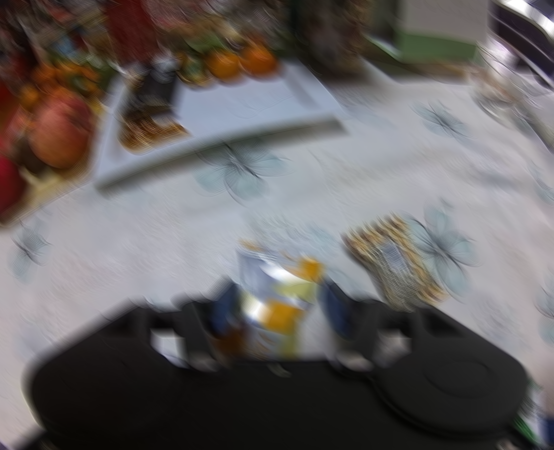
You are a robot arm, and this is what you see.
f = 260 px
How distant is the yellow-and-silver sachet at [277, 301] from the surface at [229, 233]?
I'd say 65 millimetres.
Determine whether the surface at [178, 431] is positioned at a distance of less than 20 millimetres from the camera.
No.
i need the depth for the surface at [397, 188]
210 millimetres.
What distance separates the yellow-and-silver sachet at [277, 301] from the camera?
About 153 millimetres.
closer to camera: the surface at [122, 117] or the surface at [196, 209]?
It looks like the surface at [196, 209] is nearer.
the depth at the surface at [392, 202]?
Approximately 203 millimetres.
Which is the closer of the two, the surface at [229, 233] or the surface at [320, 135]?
The surface at [229, 233] is nearer the lens.
